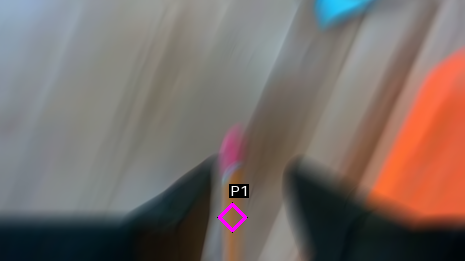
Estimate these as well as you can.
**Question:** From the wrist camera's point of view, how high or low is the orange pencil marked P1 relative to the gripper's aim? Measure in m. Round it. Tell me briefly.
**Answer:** Moving 0.05 m down aligns it.

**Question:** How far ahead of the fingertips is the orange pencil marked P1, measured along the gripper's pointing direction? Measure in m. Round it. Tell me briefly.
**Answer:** 0.03 m or so.

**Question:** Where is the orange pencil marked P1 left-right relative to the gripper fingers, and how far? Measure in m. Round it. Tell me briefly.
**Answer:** Best guess: 0.01 m left.

